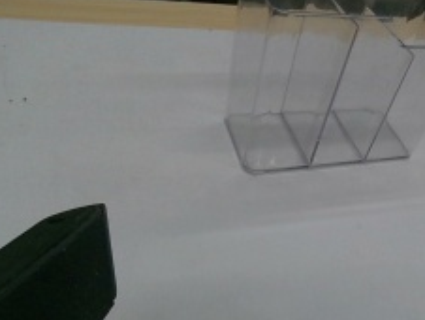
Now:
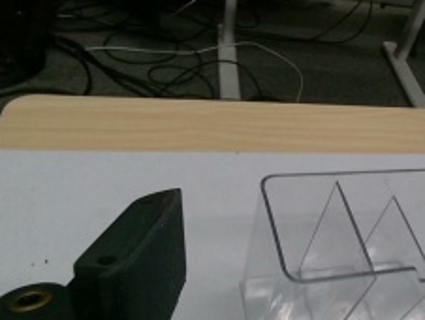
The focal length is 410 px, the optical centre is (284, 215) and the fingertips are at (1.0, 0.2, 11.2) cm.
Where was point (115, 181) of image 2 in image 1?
[90, 44]
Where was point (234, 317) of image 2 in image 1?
[221, 143]
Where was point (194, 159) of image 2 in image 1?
[168, 32]
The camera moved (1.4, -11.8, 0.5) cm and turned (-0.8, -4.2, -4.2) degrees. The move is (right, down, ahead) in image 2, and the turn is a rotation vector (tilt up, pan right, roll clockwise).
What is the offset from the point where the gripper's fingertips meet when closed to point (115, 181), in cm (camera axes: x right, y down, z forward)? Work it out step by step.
Same point in image 1: (90, 44)
Lens distortion: small
With the camera's turn undone = (90, 44) rotated by (0.8, 4.2, 4.2) degrees = (137, 30)
Shift in y = 30 - 181 = -151 px
Pixels from centre = 30 - 215 = -185 px
Depth = (focal length * move down - pixels from centre * move ahead) / shift = (410 * (-11.8) - (-185) * 0.5) / (-151) = (-4838 - (-92.5)) / (-151) = -4745.5 / (-151) = 31.4 cm
Right of the camera = (x - centre x) * depth / focal length = (115 - 284) * 31.4 / 410 = -12.9 cm
Down from the camera = (y - centre y) * depth / focal length = (181 - 215) * 31.4 / 410 = -2.6 cm
From the fingertips = (right, down, depth) - fingertips = (-12.9, -2.6, 31.4) - (1.0, 0.2, 11.2) = (-13.9, -2.8, 20.2) cm
Between the fingers? no
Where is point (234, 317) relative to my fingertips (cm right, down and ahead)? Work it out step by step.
Same point in image 1: (221, 143)
Lens distortion: small
With the camera's turn undone = (221, 143) rotated by (0.8, 4.2, 4.2) degrees = (257, 134)
Shift in y = 134 - 317 = -183 px
Pixels from centre = 134 - 215 = -81 px
Depth = (focal length * move down - pixels from centre * move ahead) / shift = (410 * (-11.8) - (-81) * 0.5) / (-183) = (-4838 - (-40.5)) / (-183) = -4797.5 / (-183) = 26.2 cm
Right of the camera = (x - centre x) * depth / focal length = (234 - 284) * 26.2 / 410 = -3.2 cm
Down from the camera = (y - centre y) * depth / focal length = (317 - 215) * 26.2 / 410 = 6.5 cm
From the fingertips = (right, down, depth) - fingertips = (-3.2, 6.5, 26.2) - (1.0, 0.2, 11.2) = (-4.2, 6.3, 15.0) cm
Between the fingers? no
